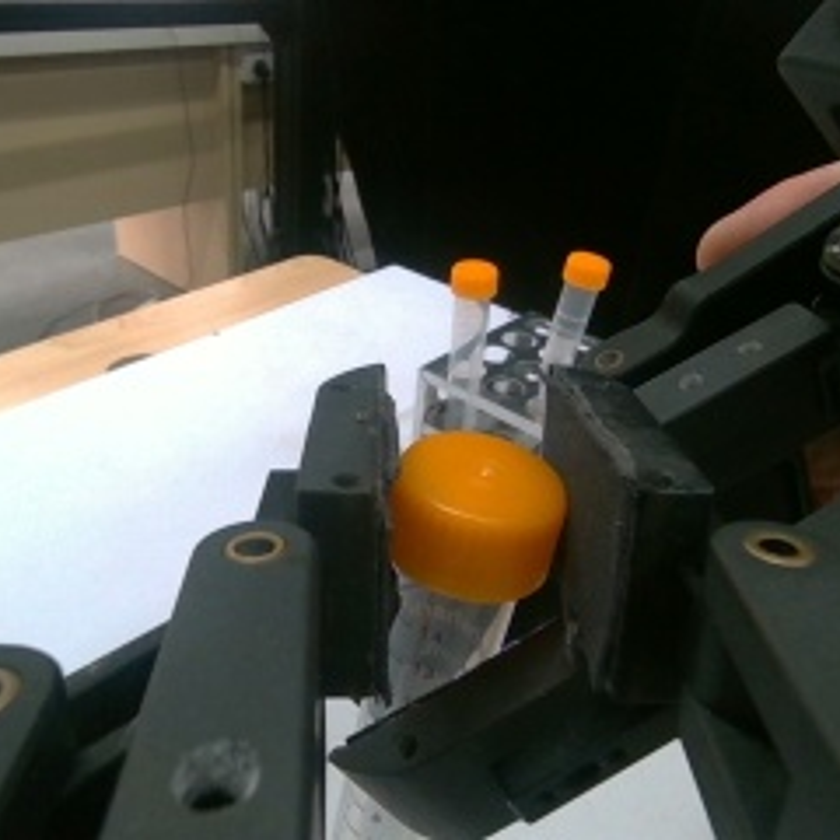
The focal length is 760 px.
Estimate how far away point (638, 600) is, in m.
0.070
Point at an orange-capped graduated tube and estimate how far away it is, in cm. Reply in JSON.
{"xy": [586, 267], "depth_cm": 35.9}
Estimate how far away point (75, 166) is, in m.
1.582
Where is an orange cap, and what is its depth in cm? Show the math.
Pixel: (477, 502)
Edge pixels: (448, 596), (500, 440)
Apparent size = sqrt((500 - 448)**2 + (596 - 440)**2) = 164 px
Actual size ~ 2.0 cm
Depth = focal length * actual size / apparent size = 760 * 2.0 / 164 = 9.3 cm
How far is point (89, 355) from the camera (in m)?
0.545
